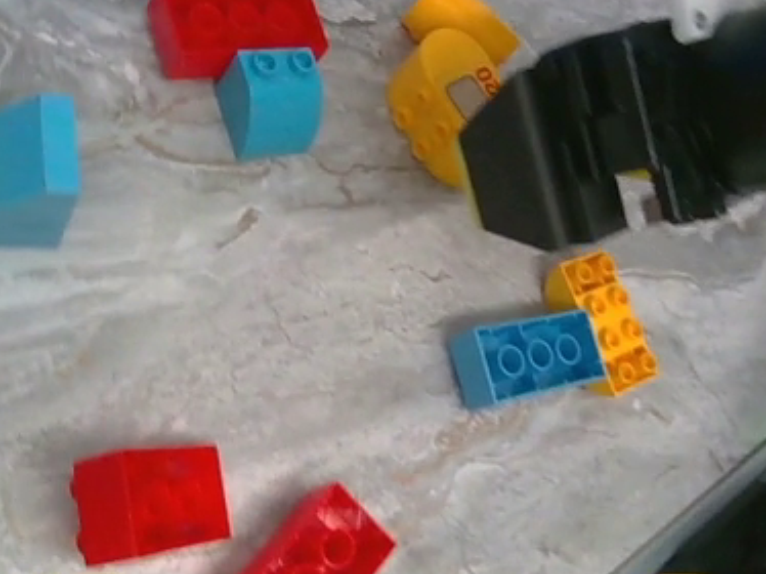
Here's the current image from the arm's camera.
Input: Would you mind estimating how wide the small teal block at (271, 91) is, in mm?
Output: 39 millimetres
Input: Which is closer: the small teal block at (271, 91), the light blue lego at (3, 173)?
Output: the light blue lego
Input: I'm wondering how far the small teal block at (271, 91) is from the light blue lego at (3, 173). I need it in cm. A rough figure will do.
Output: 10 centimetres
